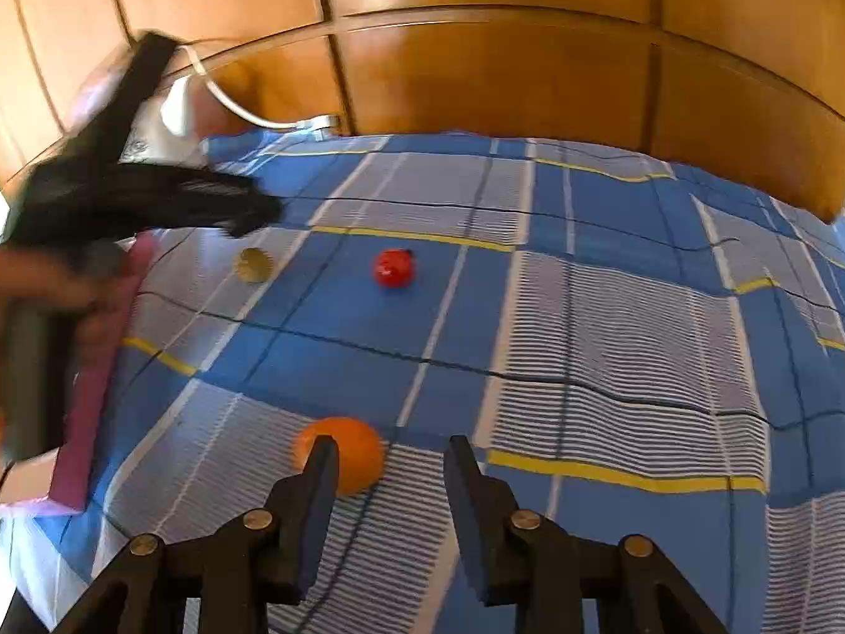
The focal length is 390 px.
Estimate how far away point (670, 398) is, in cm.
16.6
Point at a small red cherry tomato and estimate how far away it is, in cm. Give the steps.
Location: (393, 265)
Endpoints: (373, 268), (414, 268)
Apparent span = 414 - 373 = 41 px
Physical span ~ 2.6 cm
Distance = focal length * physical span / apparent span = 390 * 2.6 / 41 = 24.7 cm
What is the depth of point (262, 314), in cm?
25.2
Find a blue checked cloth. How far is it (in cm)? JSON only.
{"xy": [651, 344], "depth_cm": 19.0}
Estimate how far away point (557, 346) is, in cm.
20.1
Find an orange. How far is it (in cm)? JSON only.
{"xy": [361, 455], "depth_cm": 15.0}
